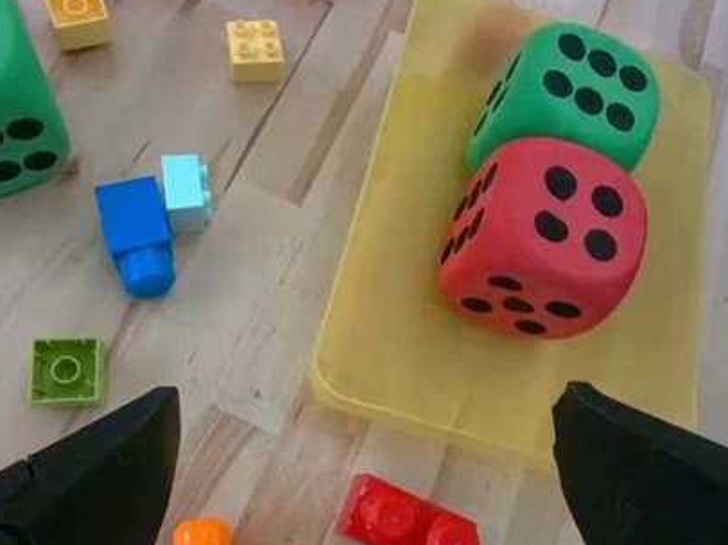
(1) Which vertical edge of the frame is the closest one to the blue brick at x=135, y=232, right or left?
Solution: Left.
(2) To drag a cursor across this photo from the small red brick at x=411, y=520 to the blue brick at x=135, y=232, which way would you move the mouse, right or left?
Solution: Left.
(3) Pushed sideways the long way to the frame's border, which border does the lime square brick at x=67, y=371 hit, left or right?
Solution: Right.
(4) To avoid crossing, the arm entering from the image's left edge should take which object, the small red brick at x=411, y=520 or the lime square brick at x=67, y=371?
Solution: The lime square brick.
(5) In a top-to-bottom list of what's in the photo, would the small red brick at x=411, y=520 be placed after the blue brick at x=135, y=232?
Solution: Yes.
